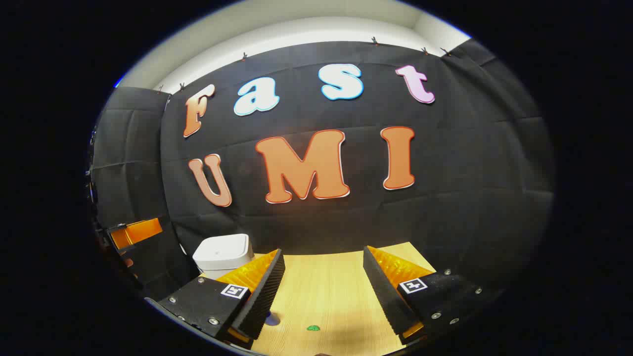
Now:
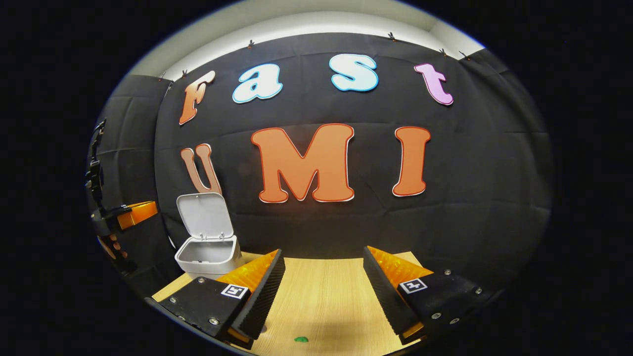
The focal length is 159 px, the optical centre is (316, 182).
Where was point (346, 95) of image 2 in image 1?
[336, 103]
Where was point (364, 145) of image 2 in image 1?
[354, 146]
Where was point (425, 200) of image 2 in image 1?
[416, 192]
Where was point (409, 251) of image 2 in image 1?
[407, 242]
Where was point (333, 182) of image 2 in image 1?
[330, 181]
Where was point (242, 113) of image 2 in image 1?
[245, 125]
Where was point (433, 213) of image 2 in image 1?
[425, 203]
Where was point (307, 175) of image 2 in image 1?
[307, 176]
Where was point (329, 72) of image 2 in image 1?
[319, 83]
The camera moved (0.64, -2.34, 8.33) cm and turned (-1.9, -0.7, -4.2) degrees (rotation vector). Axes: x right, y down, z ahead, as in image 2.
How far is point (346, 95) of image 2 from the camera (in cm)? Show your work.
Match in image 1: (336, 103)
Lens distortion: too large to triangulate
Depth ≈ 53.5 cm
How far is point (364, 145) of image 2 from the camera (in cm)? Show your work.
Match in image 1: (354, 146)
Lens distortion: too large to triangulate
Depth ≈ 55.2 cm
